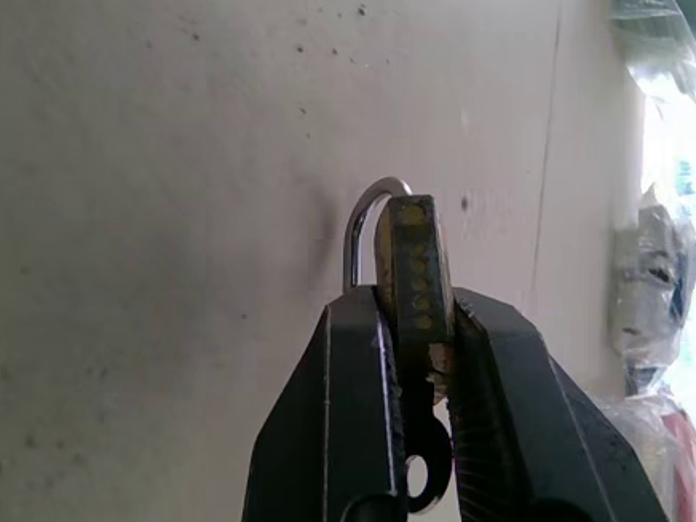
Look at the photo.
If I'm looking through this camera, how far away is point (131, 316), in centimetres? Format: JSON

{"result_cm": 8.9}

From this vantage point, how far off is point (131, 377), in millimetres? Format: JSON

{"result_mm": 88}

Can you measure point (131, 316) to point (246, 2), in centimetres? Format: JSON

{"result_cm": 6.2}

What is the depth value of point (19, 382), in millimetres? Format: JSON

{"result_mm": 74}

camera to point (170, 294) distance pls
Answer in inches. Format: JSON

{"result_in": 3.8}

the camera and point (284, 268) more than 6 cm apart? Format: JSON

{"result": true}

